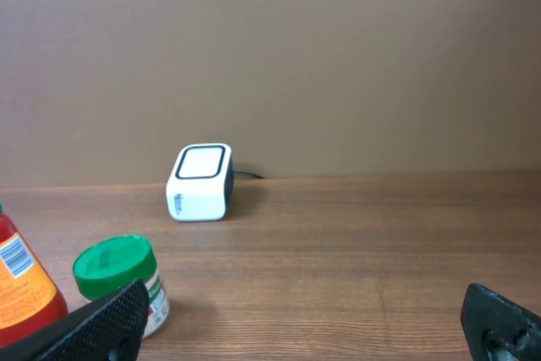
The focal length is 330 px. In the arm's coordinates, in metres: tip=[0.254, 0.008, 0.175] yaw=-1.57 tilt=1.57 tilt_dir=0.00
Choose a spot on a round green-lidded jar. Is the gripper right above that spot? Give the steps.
Round green-lidded jar: pixel (118, 261)
Going straight down, the gripper lands: below the picture
Error right in the picture ~ -0.172 m
Error up in the picture ~ 0.159 m
Picture right, in the arm's axes = (cos(yaw), sin(yaw)) = (cos(-1.57), sin(-1.57)) = (0.001, -1.000)
Picture up, in the arm's axes = (-sin(yaw), cos(yaw)) = (1.000, 0.001)
Move = error right * picture right + error up * picture up = -0.172 * (0.001, -1.000) + 0.159 * (1.000, 0.001) = (0.159, 0.172) m
Target = tip + move = (0.254, 0.008) + (0.159, 0.172) = (0.413, 0.180) m
Distance to move = sqrt(0.159**2 + 0.172**2) = 0.234 m
Lined up (within 0.02 m)? 0.234 >= 0.02, so no
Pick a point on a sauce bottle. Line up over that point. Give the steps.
Sauce bottle: pixel (26, 302)
Going straight down, the gripper lands: below the picture
Error right in the picture ~ -0.244 m
Error up in the picture ~ 0.132 m
Picture right, in the arm's axes = (cos(yaw), sin(yaw)) = (cos(-1.57), sin(-1.57)) = (0.001, -1.000)
Picture up, in the arm's axes = (-sin(yaw), cos(yaw)) = (1.000, 0.001)
Move = error right * picture right + error up * picture up = -0.244 * (0.001, -1.000) + 0.132 * (1.000, 0.001) = (0.132, 0.244) m
Target = tip + move = (0.254, 0.008) + (0.132, 0.244) = (0.386, 0.252) m
Distance to move = sqrt(0.132**2 + 0.244**2) = 0.277 m
Lined up already (within 0.02 m)? 0.277 >= 0.02, so no
